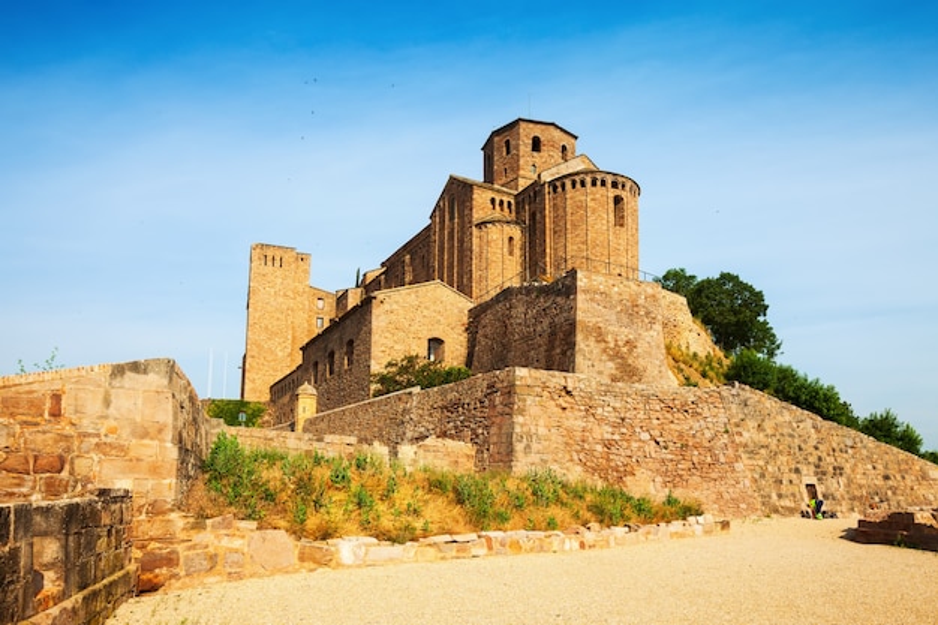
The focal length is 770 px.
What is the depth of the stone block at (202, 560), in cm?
812.5
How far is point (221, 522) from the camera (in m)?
8.42
